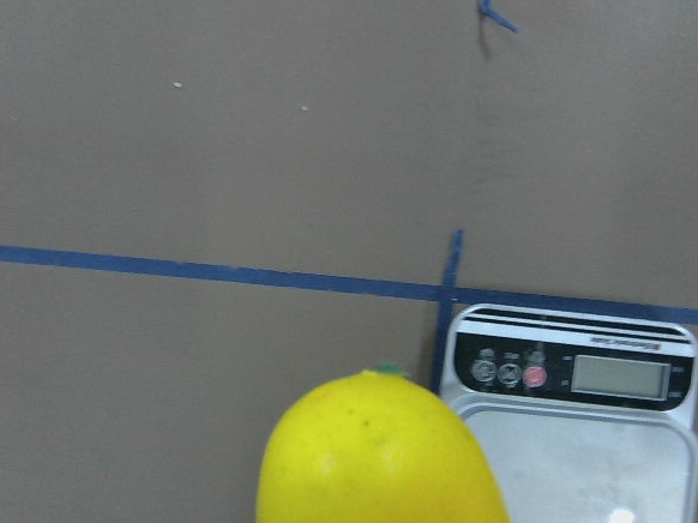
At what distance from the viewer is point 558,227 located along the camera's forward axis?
0.345m

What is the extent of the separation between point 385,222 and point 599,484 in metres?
0.193

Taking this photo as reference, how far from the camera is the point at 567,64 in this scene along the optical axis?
347mm

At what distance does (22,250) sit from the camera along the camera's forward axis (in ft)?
1.125

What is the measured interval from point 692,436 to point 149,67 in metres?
0.384

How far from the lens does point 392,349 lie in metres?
0.344

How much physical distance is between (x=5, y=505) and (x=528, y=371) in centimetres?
33.1

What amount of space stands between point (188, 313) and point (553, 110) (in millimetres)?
257

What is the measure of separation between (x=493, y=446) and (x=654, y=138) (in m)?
0.212

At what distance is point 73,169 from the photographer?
13.53 inches

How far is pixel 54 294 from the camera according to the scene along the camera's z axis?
0.343m

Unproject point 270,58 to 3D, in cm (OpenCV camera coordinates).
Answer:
(-4.8, -12.5, 34.5)

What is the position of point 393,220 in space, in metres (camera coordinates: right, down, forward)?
(0.028, -0.026, 0.345)

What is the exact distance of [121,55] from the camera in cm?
34.5

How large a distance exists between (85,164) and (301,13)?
163 millimetres

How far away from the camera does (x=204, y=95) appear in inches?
13.57

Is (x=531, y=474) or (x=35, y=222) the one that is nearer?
(x=531, y=474)

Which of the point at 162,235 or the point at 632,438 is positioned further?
the point at 162,235

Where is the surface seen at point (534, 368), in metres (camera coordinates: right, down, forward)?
(0.107, 0.062, 0.321)

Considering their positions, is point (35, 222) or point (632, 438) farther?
point (35, 222)

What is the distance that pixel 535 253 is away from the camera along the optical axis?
34.5cm
